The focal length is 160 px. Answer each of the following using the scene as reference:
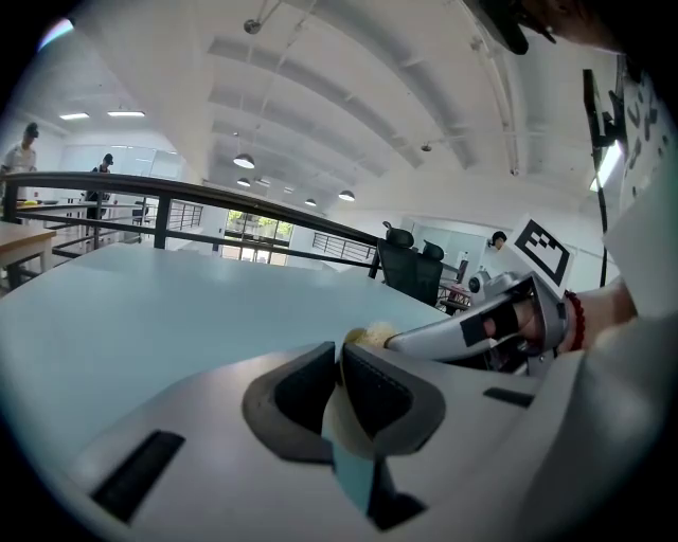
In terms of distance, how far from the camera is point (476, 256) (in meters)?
4.074

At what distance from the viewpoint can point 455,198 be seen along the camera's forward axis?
3418 millimetres

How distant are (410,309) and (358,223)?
19.366 feet

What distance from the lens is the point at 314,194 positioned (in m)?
6.631

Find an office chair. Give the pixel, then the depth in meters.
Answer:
(413, 269), 1.222 meters

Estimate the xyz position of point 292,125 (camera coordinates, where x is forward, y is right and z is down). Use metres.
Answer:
(3.224, -1.170, -3.615)

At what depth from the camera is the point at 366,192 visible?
18.592 ft

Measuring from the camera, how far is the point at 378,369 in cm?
7.5

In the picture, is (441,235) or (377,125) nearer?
(377,125)

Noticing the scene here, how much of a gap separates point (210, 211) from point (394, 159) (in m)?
7.259

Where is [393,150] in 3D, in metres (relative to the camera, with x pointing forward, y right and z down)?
(3.679, 1.494, -3.153)

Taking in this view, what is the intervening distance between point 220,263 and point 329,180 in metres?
6.343

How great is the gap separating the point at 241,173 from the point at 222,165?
781 mm

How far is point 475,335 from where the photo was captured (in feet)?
0.286

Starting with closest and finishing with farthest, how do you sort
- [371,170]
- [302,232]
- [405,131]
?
[405,131] → [371,170] → [302,232]

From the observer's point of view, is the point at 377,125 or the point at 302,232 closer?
the point at 377,125

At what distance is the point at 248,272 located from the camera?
0.481 m

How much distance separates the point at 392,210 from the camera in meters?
4.902

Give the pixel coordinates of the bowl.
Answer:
(344, 419)

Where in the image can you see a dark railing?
[159, 197]
